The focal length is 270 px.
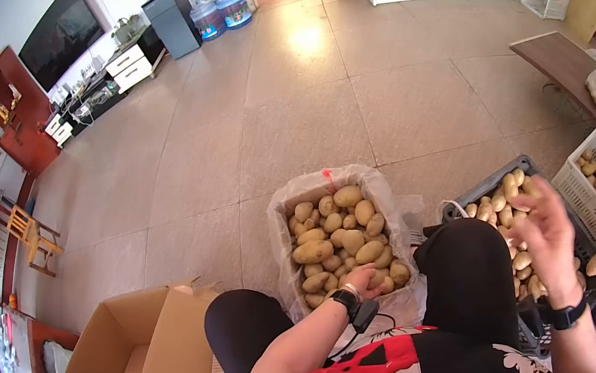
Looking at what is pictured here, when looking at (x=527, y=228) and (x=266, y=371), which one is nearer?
(x=527, y=228)

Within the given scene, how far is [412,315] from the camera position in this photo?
63.0cm

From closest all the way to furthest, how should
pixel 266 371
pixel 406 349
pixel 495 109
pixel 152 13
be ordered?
pixel 406 349
pixel 266 371
pixel 495 109
pixel 152 13

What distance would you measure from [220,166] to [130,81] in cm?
174.1

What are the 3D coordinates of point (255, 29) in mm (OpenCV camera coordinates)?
(-419, -1310, 2031)

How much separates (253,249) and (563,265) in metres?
0.973

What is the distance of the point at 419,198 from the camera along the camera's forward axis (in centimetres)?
91.4

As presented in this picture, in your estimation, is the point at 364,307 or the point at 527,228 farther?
the point at 364,307

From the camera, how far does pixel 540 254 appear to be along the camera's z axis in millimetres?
214

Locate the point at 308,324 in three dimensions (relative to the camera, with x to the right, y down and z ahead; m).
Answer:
(0.009, 0.234, 0.426)

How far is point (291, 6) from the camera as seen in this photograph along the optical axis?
2053 millimetres

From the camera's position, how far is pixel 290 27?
1.854m

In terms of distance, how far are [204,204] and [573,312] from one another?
128.9 cm

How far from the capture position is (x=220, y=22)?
6.652 ft

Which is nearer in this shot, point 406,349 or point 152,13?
point 406,349

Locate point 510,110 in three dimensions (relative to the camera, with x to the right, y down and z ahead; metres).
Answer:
(0.977, -0.372, 0.958)

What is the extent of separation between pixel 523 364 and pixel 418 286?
0.443 meters

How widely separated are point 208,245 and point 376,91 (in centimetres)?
105.2

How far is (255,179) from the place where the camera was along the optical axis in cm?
118.9

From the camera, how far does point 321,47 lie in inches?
62.90

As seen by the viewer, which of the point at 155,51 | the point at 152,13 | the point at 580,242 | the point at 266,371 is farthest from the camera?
the point at 155,51

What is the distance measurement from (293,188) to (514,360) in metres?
0.759

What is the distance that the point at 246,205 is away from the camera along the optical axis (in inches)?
44.66
